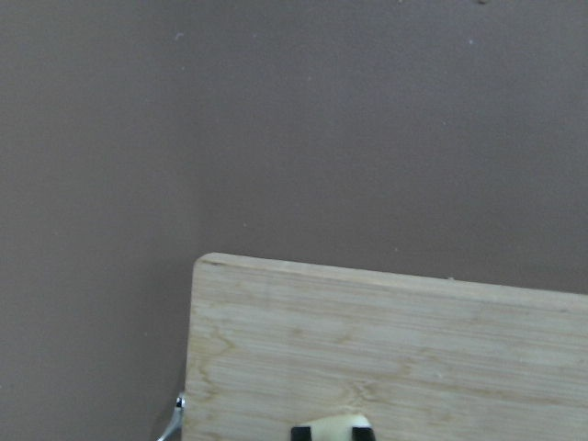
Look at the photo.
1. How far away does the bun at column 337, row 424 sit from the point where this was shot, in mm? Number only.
172
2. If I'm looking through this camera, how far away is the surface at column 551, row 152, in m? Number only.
0.17
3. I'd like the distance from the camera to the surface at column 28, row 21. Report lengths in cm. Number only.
20
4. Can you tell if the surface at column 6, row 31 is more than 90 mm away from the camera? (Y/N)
Y
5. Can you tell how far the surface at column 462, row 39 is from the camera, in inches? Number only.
7
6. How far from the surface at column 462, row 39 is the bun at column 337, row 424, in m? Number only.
0.17
